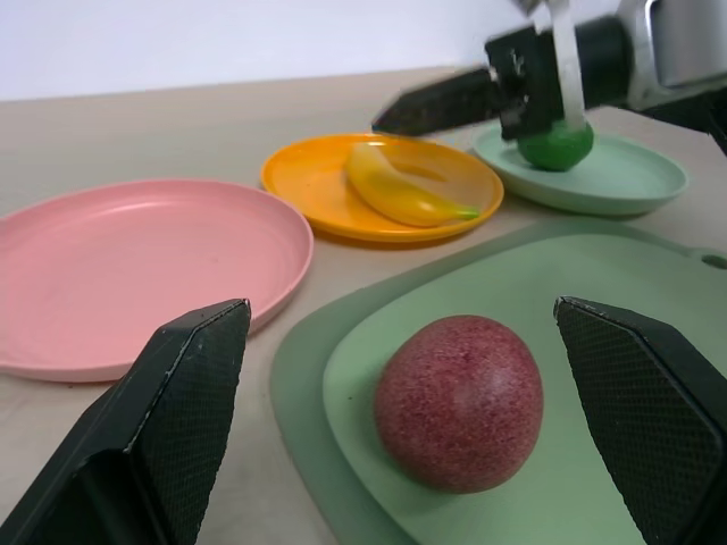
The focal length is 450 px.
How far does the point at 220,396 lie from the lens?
84 mm

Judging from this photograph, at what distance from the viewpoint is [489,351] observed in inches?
6.03

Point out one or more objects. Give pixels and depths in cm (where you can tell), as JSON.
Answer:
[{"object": "yellow banana", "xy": [403, 195], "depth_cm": 32.5}, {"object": "green lime", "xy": [558, 144], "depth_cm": 39.7}, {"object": "mint green plate", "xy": [623, 178]}]

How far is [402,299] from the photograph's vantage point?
0.26m

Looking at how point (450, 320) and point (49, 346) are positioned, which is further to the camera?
point (49, 346)

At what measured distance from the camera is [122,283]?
263 millimetres

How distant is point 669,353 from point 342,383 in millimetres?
151

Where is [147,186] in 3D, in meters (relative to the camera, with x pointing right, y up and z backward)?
(-0.162, 0.066, -0.332)

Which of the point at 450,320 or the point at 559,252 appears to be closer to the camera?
the point at 450,320

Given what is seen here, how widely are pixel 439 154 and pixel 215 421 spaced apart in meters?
0.37

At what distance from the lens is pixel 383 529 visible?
15.2cm

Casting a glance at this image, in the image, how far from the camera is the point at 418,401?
0.15 m

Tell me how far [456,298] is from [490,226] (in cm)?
10.3

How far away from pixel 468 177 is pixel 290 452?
287 millimetres

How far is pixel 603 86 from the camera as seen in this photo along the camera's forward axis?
235 millimetres

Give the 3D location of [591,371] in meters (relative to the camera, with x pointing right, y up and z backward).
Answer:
(0.045, -0.020, -0.089)

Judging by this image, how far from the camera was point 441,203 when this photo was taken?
0.32 m

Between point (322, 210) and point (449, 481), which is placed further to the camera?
point (322, 210)
